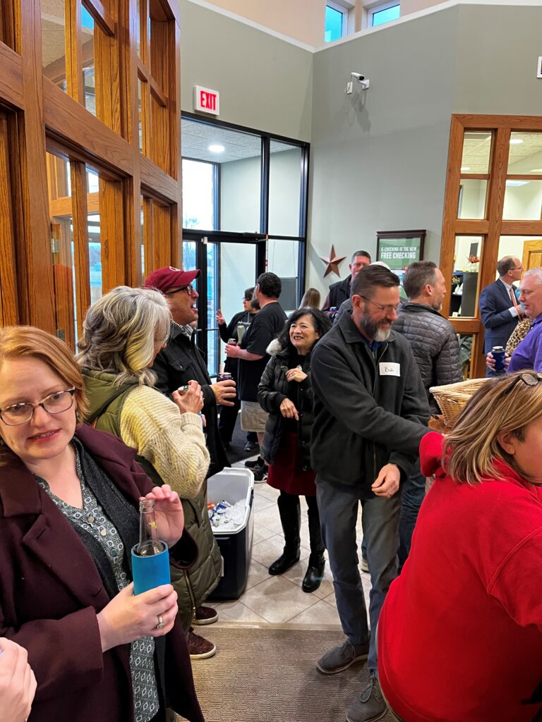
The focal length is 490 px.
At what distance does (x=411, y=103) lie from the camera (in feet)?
20.5

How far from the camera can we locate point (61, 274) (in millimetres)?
2045

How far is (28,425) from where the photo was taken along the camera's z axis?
1.00 meters

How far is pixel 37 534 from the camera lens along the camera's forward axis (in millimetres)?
957

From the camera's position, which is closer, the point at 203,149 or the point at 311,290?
the point at 311,290

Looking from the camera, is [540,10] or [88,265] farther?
[540,10]

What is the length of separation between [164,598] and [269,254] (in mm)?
6713

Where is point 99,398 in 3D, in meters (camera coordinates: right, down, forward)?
(-0.56, 0.12, 1.59)

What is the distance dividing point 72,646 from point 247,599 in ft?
6.63

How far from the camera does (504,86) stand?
5898mm

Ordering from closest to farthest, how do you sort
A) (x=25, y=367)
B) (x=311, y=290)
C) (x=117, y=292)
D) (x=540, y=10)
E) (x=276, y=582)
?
(x=25, y=367) → (x=117, y=292) → (x=276, y=582) → (x=311, y=290) → (x=540, y=10)

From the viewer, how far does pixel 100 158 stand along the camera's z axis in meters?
2.31

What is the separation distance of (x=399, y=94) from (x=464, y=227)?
76.3 inches

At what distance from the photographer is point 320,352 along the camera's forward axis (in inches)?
82.5

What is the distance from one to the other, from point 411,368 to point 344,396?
1.30 feet

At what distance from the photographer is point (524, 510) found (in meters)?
1.02

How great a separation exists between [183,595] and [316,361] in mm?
1036

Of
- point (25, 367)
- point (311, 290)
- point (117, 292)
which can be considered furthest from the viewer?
point (311, 290)

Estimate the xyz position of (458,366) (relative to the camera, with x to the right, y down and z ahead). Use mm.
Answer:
(1107, 35, 2895)

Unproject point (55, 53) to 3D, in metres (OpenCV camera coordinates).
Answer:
(-0.86, -1.23, 1.95)

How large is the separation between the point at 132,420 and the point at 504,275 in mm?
4976

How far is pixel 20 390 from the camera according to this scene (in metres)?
1.00

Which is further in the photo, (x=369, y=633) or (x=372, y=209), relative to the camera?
(x=372, y=209)
